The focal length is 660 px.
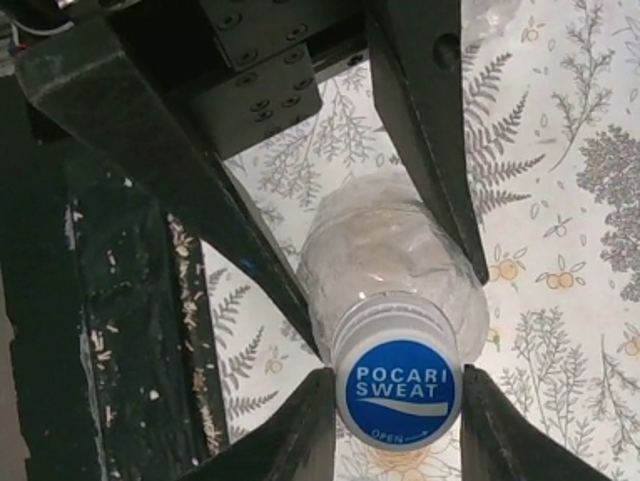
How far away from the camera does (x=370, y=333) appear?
0.144 metres

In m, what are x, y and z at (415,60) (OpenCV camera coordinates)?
(0.024, -0.045, 0.169)

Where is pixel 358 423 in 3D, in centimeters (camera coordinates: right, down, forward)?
(0.9, 4.1, 14.4)

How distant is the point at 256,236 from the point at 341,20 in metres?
0.064

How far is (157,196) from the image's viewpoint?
0.561ft

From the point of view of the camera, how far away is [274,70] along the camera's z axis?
196 mm

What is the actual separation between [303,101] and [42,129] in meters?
0.334

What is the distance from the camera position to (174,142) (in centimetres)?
16.3

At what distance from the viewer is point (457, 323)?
0.180 meters

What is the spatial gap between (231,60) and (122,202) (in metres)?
0.319

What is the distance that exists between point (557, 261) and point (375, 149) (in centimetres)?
13.9

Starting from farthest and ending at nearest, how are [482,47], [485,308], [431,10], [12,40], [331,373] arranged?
[12,40]
[482,47]
[485,308]
[431,10]
[331,373]

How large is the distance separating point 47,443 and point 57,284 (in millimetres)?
107

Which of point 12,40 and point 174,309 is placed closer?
point 174,309

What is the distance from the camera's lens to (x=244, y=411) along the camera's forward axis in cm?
42.8

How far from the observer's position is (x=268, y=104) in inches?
8.35

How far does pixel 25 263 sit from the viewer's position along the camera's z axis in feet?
1.579

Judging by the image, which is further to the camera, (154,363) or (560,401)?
(154,363)

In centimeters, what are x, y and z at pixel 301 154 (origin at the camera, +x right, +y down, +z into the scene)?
(-1.1, -5.7, 44.9)

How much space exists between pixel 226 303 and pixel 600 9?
12.30 inches

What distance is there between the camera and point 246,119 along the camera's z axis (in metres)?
0.214

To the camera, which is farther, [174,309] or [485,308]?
[174,309]

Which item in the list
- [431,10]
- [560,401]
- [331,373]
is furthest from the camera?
[560,401]
